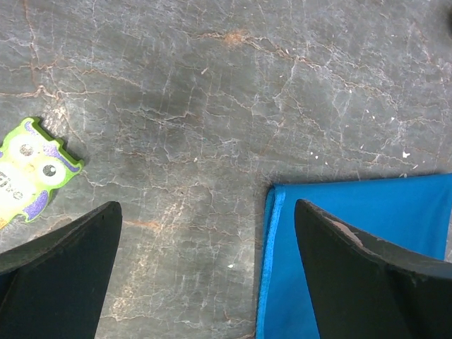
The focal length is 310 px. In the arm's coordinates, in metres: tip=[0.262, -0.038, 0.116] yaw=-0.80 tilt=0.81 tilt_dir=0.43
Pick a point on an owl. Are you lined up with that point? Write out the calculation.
Owl: pixel (19, 171)
Going straight down, the gripper lands at: (164, 177)
Gap right in the picture ≈ -0.099 m
Gap up in the picture ≈ 0.011 m
Picture right, in the arm's axes = (cos(yaw), sin(yaw)) = (cos(-0.80), sin(-0.80)) = (0.697, -0.717)
Picture up, in the arm's axes = (-sin(yaw), cos(yaw)) = (0.717, 0.697)
Move = gap right × picture right + gap up × picture up = -0.099 × (0.697, -0.717) + 0.011 × (0.717, 0.697) = (-0.061, 0.079) m
New position = tip + move = (0.262, -0.038) + (-0.061, 0.079) = (0.201, 0.041) m
Distance to move = √((-0.061)² + 0.079²) = 0.100 m
Lined up (within 0.02 m)? 0.100 ≥ 0.02, so no
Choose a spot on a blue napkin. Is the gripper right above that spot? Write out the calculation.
Blue napkin: pixel (397, 208)
Going straight down, the gripper lands at: (164, 177)
Gap right in the picture ≈ 0.255 m
Gap up in the picture ≈ -0.049 m
Picture right, in the arm's axes = (cos(yaw), sin(yaw)) = (cos(-0.80), sin(-0.80)) = (0.697, -0.717)
Picture up, in the arm's axes = (-sin(yaw), cos(yaw)) = (0.717, 0.697)
Move = gap right × picture right + gap up × picture up = 0.255 × (0.697, -0.717) + (-0.049) × (0.717, 0.697) = (0.143, -0.217) m
New position = tip + move = (0.262, -0.038) + (0.143, -0.217) = (0.405, -0.255) m
Distance to move = √(0.143² + (-0.217)²) = 0.260 m
Lined up (within 0.02 m)? 0.260 ≥ 0.02, so no
